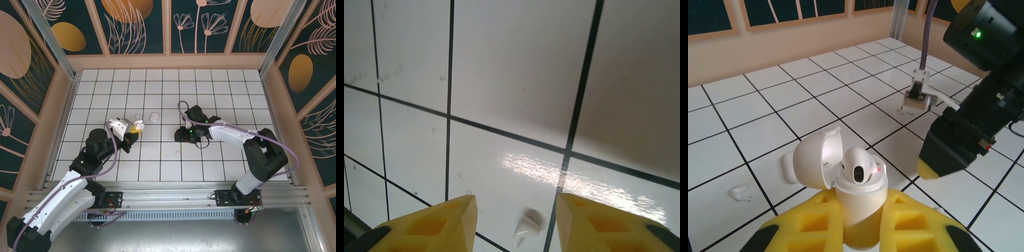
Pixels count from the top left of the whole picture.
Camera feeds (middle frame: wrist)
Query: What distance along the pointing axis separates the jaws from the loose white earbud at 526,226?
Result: 3 cm
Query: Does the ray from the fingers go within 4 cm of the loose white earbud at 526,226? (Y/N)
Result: N
